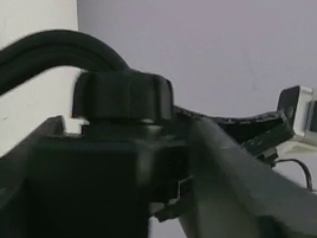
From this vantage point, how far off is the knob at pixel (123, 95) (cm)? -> Maybe 11.2 cm.
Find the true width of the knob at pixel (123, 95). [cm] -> Somewhere near 1.3 cm.
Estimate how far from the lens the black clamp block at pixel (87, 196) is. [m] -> It's about 0.095 m away.
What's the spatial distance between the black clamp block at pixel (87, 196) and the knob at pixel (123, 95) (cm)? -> Estimated: 2.7 cm.
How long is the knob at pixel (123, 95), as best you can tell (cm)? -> I'd put the knob at pixel (123, 95) at 2.6 cm.
